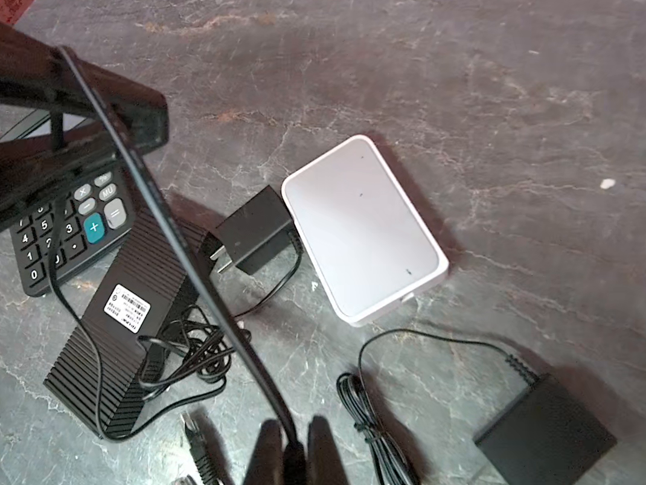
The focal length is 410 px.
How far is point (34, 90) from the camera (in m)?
0.105
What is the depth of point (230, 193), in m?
0.324
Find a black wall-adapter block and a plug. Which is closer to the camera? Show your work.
Black wall-adapter block: pixel (546, 440), depth ≈ 18.5 cm
Plug: pixel (256, 231), depth ≈ 27.4 cm
Depths: 18.5 < 27.4
Closer: black wall-adapter block
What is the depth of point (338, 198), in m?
0.266
